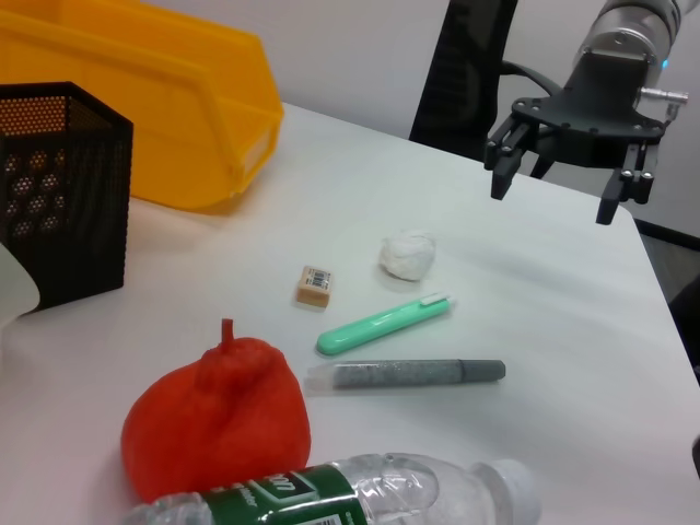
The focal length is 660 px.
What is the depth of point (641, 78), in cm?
44.9
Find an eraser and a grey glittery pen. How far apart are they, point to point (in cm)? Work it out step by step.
Eraser: at (314, 284), depth: about 45.6 cm
Grey glittery pen: at (351, 374), depth: about 39.1 cm
Offset in the image plane: about 5.7 cm
Depth offset = 45.6 - 39.1 = 6.5 cm
Distance = sqrt(offset in the image plane^2 + depth offset^2) = sqrt(5.7^2 + 6.5^2) = 8.6 cm
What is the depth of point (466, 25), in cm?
174.4
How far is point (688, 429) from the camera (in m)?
0.435
